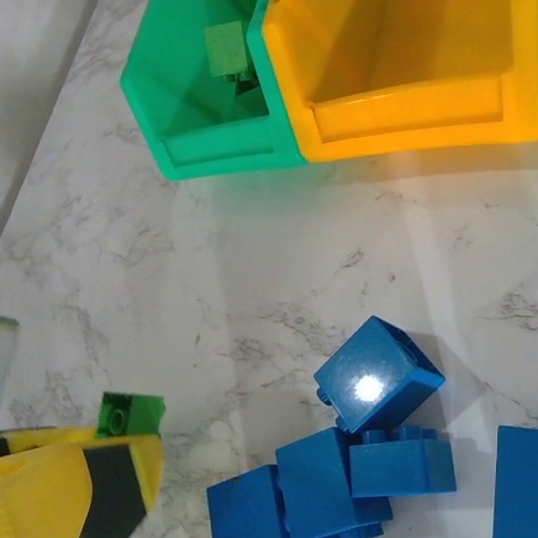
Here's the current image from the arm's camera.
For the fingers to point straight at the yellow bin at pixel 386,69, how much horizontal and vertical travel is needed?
Right 33 mm, up 69 mm.
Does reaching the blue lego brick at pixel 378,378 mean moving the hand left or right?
Right.
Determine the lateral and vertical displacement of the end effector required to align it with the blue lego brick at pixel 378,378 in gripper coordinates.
Right 20 mm, down 43 mm.
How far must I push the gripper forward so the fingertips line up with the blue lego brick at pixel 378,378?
92 mm.
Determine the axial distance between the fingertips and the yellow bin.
236 mm.
